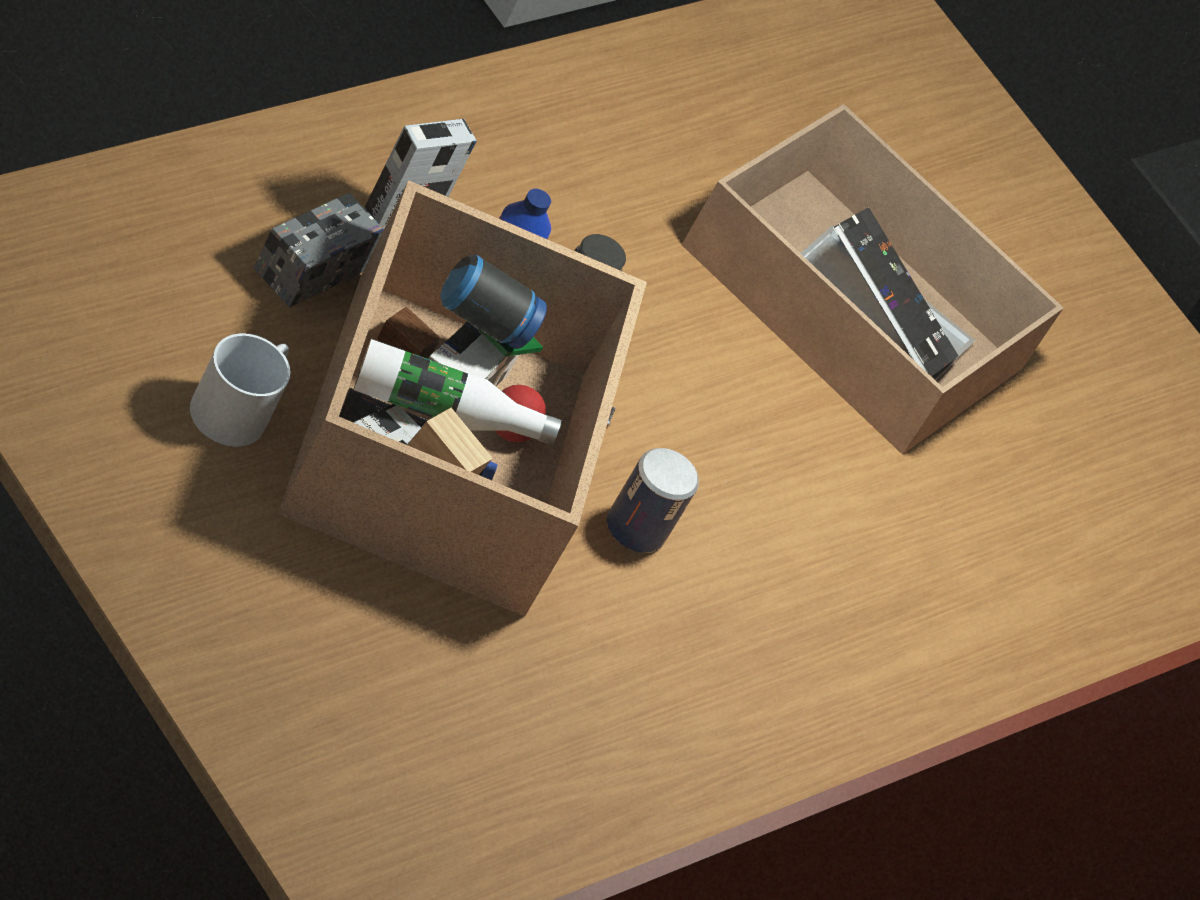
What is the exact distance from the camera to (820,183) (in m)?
5.539

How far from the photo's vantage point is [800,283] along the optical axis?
5279 mm

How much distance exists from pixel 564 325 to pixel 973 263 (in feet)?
1.962

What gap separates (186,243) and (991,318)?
1.039 meters

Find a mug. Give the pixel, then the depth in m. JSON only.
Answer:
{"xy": [240, 389], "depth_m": 4.842}

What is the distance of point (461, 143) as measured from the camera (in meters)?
5.083

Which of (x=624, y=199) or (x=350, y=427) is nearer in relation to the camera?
(x=350, y=427)

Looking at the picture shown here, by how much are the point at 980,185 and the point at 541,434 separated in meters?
0.988

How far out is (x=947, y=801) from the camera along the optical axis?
4.866 meters

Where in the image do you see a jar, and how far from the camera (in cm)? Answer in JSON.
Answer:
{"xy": [493, 301], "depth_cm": 495.3}

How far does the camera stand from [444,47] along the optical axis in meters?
6.432

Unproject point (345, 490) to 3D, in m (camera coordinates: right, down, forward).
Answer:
(-0.280, 0.045, 4.823)

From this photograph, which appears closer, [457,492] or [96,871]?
[457,492]

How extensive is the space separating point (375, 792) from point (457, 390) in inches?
19.03

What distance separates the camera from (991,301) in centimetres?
544.1

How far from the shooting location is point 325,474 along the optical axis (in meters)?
4.811

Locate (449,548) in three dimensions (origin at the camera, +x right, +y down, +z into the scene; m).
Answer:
(-0.167, 0.109, 4.856)

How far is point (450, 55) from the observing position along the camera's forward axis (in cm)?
642.6
